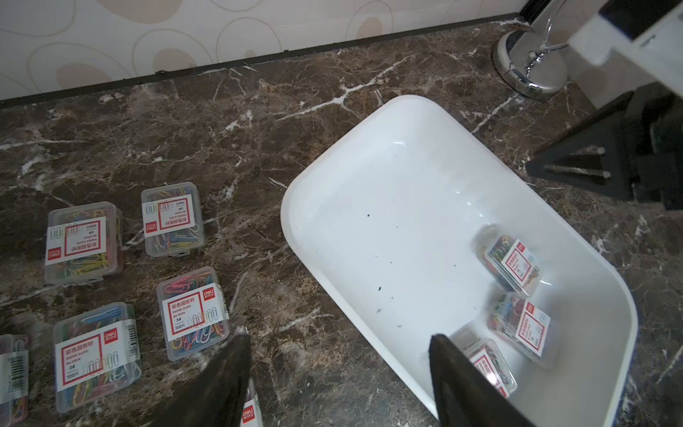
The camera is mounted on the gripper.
Tell me whether the large shallow white plastic tray near (387, 208) is left or right of the end effector.
right

What is the up/down distance the TCP must travel in the tool frame to align with the label near (100, 350)?
down: 0.104 metres

Is the label near (100, 350) leftward or rightward of the gripper?
left

If I'm looking through this camera, how far away is the large shallow white plastic tray near (387, 208)?
0.319 metres

